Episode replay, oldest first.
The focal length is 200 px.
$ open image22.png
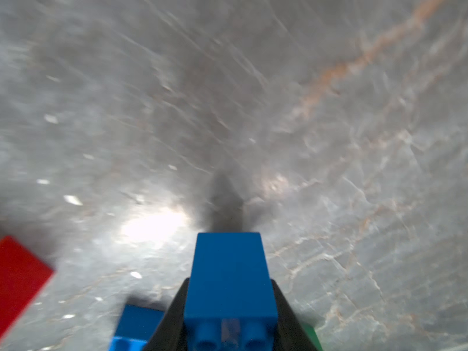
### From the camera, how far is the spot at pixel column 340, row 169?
approx. 11.0 centimeters

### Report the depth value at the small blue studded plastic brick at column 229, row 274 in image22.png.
approx. 7.7 centimeters

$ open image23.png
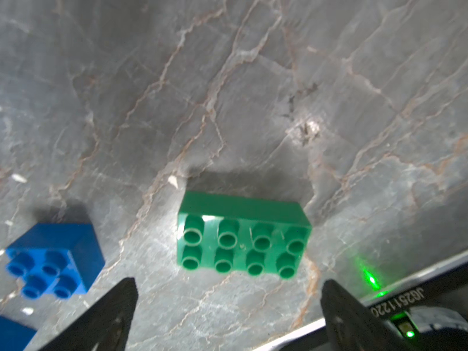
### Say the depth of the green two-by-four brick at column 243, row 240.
approx. 9.7 centimeters

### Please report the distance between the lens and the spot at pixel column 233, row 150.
approx. 9.7 centimeters

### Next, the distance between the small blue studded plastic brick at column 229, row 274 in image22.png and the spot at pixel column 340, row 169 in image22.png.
approx. 8.0 centimeters

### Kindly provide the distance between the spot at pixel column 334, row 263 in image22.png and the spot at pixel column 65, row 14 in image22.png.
approx. 18.7 centimeters

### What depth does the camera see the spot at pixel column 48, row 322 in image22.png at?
approx. 13.3 centimeters

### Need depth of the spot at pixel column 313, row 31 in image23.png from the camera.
approx. 7.7 centimeters

